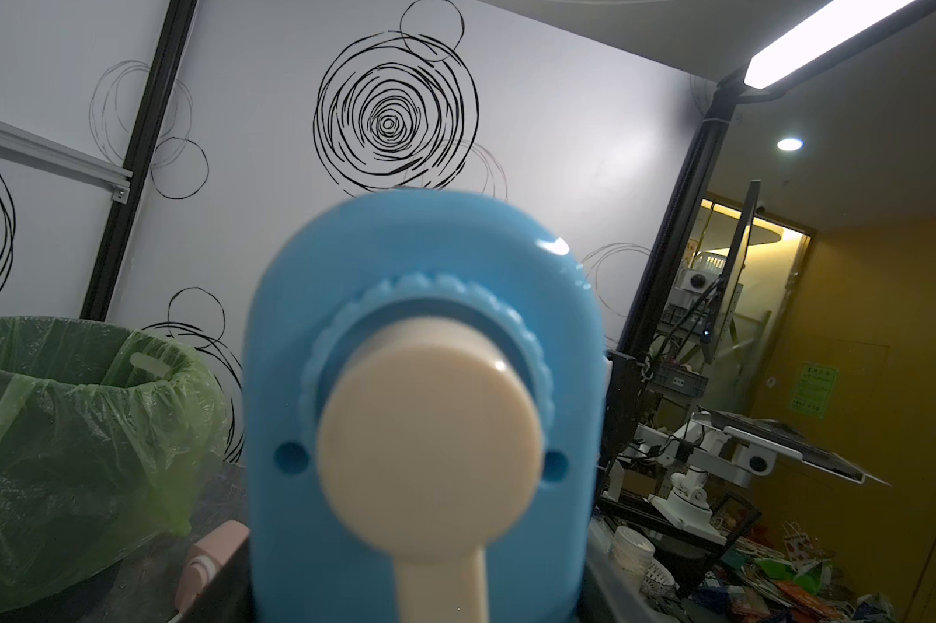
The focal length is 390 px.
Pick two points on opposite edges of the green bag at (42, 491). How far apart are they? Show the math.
Physical size ~ 26.9 cm
Edges: (42, 316), (42, 600)
Apparent size = 600 - 316 = 284 px
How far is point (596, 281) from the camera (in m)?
0.76
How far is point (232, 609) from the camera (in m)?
0.06
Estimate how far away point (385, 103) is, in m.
0.77
